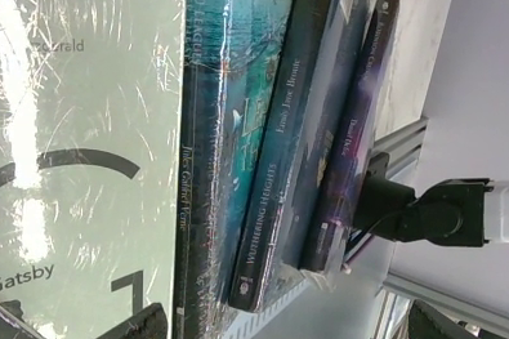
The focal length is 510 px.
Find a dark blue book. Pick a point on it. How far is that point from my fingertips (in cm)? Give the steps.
Where the fingertips would meet: pixel (284, 305), depth ≈ 14.9 cm
Dark blue book: pixel (258, 255), depth ≈ 27.3 cm
Ahead = object depth - fingertip depth = 27.3 - 14.9 = 12.4 cm
Right of the fingertips ≈ -1.5 cm
Down from the fingertips ≈ -1.1 cm
Total distance = sqrt(ahead^2 + right^2 + down^2) = sqrt(12.4^2 + (-1.5)^2 + (-1.1)^2) = 12.5 cm
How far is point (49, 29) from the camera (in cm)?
15.2
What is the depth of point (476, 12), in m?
0.711
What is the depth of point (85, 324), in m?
0.209
